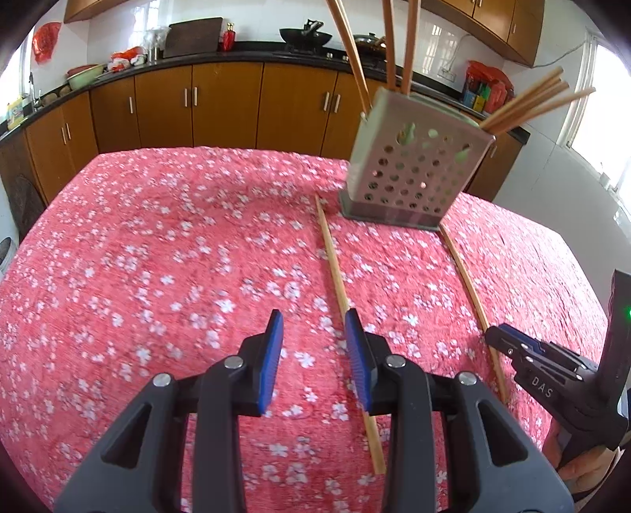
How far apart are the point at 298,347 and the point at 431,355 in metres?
0.102

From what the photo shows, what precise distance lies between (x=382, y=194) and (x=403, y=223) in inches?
1.93

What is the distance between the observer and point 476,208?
35.2 centimetres

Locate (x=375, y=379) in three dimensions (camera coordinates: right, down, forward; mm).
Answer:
(20, 40, 71)

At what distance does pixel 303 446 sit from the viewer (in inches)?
4.22

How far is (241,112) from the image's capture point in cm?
104.7

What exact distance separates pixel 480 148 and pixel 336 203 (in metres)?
0.169

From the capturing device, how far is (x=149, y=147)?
3.545 feet

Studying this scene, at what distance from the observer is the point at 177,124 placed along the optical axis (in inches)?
40.23

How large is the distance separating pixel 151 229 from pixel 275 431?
20.1cm

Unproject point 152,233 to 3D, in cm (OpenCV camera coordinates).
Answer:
(-15.2, -2.2, 18.9)

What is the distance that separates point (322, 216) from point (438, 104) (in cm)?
18.0

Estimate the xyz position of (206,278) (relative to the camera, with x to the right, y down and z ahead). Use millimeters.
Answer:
(-82, 16, 170)

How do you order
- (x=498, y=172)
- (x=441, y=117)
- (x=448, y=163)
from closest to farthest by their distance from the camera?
(x=441, y=117)
(x=448, y=163)
(x=498, y=172)

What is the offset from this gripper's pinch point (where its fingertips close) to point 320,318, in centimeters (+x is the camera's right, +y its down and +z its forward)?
(0.5, 0.8, 3.8)

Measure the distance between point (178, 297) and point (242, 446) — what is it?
111 millimetres

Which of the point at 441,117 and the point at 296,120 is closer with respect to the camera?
the point at 441,117

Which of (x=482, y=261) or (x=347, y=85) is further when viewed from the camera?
(x=347, y=85)

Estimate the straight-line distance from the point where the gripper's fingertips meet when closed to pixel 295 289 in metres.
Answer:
0.053

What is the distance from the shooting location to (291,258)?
0.655 feet

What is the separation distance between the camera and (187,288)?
161 mm

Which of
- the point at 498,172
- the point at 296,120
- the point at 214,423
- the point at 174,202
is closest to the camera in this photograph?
the point at 214,423

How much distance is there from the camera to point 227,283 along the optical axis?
0.172 metres

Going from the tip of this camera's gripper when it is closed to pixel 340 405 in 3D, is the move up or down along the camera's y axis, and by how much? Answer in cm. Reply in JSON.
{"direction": "down", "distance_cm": 5.5}

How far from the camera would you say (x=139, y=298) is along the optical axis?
0.476ft

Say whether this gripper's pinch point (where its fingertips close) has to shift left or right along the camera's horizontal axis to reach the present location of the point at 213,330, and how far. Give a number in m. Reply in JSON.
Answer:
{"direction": "left", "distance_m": 0.066}
